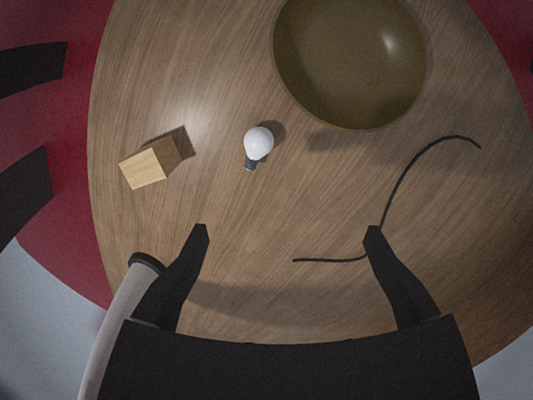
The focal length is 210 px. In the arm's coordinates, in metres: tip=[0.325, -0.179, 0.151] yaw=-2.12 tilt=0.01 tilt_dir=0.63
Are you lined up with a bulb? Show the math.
Bulb: at (257, 146)
Going straight down, the gripper lands at: (284, 161)
Offset right in the image ≈ -0.028 m
Offset up in the image ≈ 0.028 m
Image right, in the arm's axes = (cos(yaw), sin(yaw)) = (cos(-2.12), sin(-2.12)) = (-0.522, -0.853)
Image up, in the arm's axes = (-sin(yaw), cos(yaw)) = (0.853, -0.522)
Move = offset right · image right + offset up · image up = -0.028 · (-0.522, -0.853) + 0.028 · (0.853, -0.522) = (0.038, 0.009) m
Target = tip + move = (0.325, -0.179) + (0.038, 0.009) = (0.363, -0.170) m
Length of the move = √(0.038² + 0.009²) = 0.039 m
Lined up (within 0.02 m)? 0.039 ≥ 0.02, so no
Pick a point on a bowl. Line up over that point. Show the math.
Bowl: at (349, 61)
Going straight down, the gripper lands at: (284, 161)
Offset right in the image ≈ 0.064 m
Offset up in the image ≈ 0.118 m
Image right, in the arm's axes = (cos(yaw), sin(yaw)) = (cos(-2.12), sin(-2.12)) = (-0.522, -0.853)
Image up, in the arm's axes = (-sin(yaw), cos(yaw)) = (0.853, -0.522)
Move = offset right · image right + offset up · image up = 0.064 · (-0.522, -0.853) + 0.118 · (0.853, -0.522) = (0.067, -0.116) m
Target = tip + move = (0.325, -0.179) + (0.067, -0.116) = (0.392, -0.295) m
Length of the move = √(0.067² + (-0.116)²) = 0.134 m
Lined up before moving (within 0.02 m)? 0.134 ≥ 0.02, so no
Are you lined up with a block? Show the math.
Block: at (151, 163)
Going straight down, the gripper lands at: (284, 161)
Offset right in the image ≈ -0.139 m
Offset up in the image ≈ 0.018 m
Image right, in the arm's axes = (cos(yaw), sin(yaw)) = (cos(-2.12), sin(-2.12)) = (-0.522, -0.853)
Image up, in the arm's axes = (-sin(yaw), cos(yaw)) = (0.853, -0.522)
Move = offset right · image right + offset up · image up = -0.139 · (-0.522, -0.853) + 0.018 · (0.853, -0.522) = (0.088, 0.109) m
Target = tip + move = (0.325, -0.179) + (0.088, 0.109) = (0.413, -0.070) m
Length of the move = √(0.088² + 0.109²) = 0.140 m
Lined up (within 0.02 m)? 0.140 ≥ 0.02, so no
